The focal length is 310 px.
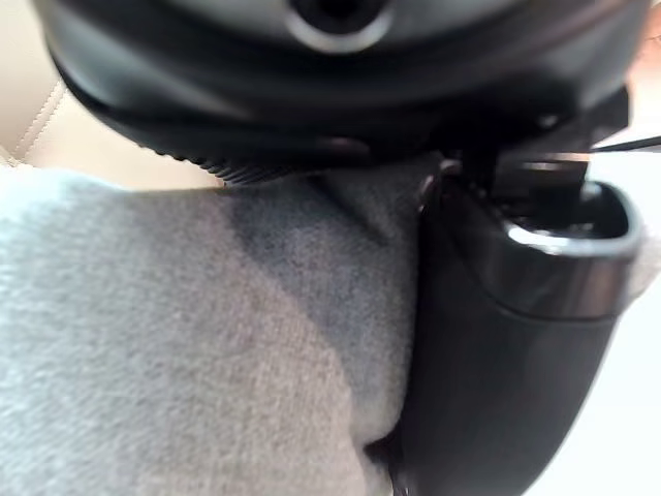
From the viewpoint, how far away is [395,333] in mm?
65

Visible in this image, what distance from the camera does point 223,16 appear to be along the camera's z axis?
0.144 ft

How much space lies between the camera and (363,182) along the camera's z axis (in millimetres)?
64

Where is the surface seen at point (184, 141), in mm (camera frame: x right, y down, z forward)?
(-32, -25, 62)

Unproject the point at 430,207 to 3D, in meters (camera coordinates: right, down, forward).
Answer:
(0.017, -0.011, 0.061)

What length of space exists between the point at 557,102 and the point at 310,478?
3.19 inches

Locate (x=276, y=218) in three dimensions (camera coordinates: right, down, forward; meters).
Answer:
(-0.014, -0.009, 0.064)

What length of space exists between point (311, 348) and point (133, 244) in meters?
0.040

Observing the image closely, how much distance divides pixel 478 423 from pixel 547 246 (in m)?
0.039

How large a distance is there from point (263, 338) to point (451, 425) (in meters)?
0.044

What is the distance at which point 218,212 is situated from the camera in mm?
63

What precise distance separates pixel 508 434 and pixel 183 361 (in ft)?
0.214

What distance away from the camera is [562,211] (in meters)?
0.054

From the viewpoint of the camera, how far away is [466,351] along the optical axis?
0.060 m

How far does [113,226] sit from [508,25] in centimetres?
7.4

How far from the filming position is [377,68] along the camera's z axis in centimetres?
4.9

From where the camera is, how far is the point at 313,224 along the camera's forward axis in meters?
0.064

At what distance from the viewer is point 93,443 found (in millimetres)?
50
